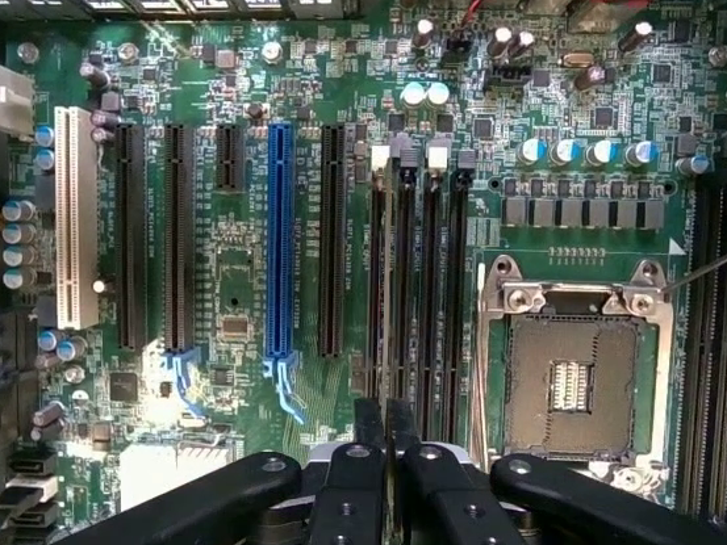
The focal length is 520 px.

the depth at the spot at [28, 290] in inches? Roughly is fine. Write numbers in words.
Eight inches
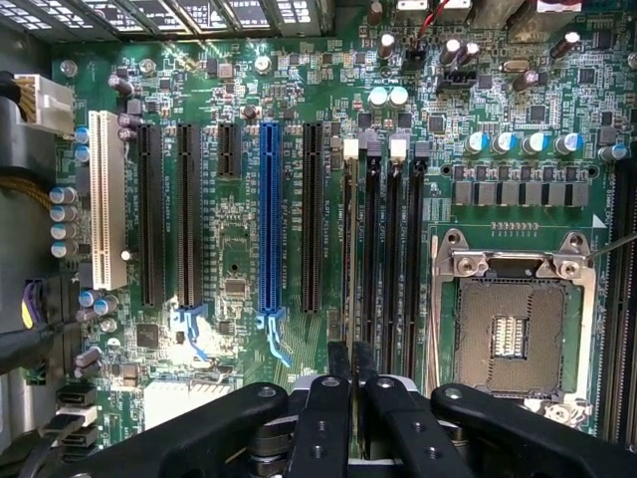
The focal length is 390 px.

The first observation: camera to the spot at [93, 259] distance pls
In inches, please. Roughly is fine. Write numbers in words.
Eight inches
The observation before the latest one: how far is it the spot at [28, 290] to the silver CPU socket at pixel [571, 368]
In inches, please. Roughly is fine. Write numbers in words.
Nine inches
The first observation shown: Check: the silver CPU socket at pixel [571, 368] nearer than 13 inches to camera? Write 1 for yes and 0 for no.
1
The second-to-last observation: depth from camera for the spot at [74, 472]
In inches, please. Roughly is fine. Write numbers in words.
Eight inches
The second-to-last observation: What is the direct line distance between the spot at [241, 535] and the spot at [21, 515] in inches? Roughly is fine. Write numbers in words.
Seven inches
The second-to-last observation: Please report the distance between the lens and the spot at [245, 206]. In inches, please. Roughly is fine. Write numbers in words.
Eight inches
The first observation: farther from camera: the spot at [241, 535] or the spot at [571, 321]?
The spot at [571, 321]
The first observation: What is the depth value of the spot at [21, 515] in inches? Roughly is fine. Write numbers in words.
Eight inches
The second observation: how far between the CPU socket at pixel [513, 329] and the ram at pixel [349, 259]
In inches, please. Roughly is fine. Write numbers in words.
Three inches
